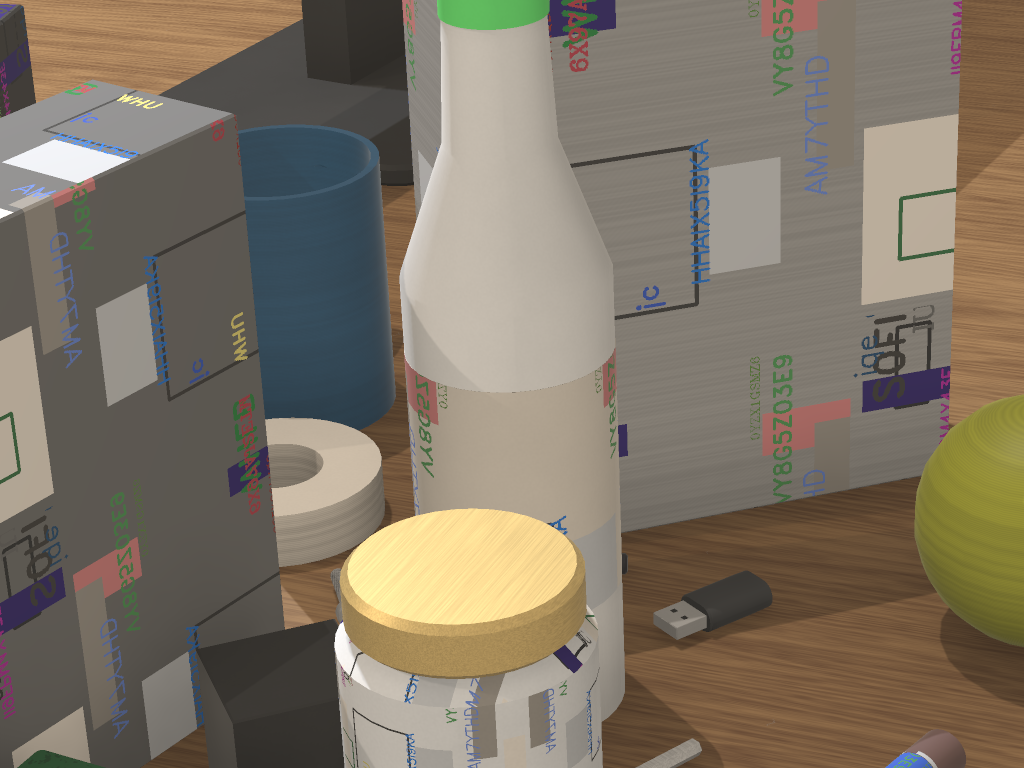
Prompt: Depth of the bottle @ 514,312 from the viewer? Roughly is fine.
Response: 73 cm.

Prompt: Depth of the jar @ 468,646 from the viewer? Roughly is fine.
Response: 63 cm.

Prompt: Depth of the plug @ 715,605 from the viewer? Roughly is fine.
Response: 83 cm.

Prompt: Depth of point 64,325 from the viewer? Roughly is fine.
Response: 71 cm.

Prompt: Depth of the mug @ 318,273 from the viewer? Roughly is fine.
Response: 94 cm.

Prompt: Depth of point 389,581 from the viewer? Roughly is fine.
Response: 64 cm.

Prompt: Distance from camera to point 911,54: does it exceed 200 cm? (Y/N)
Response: N.

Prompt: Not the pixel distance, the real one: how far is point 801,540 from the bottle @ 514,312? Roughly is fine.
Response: 20 cm.

